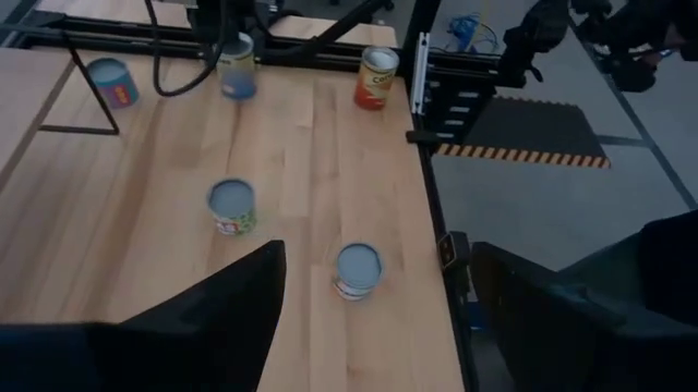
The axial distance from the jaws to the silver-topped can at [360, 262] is 31.2 cm.
